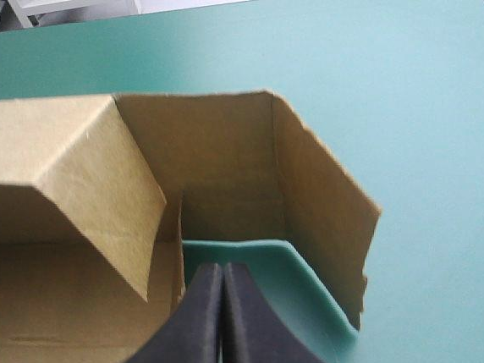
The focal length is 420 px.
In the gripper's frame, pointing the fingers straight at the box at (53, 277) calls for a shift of 150 millimetres to the left and 140 millimetres down.
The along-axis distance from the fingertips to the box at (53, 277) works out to 222 millimetres.
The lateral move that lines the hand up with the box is 150 millimetres to the left.
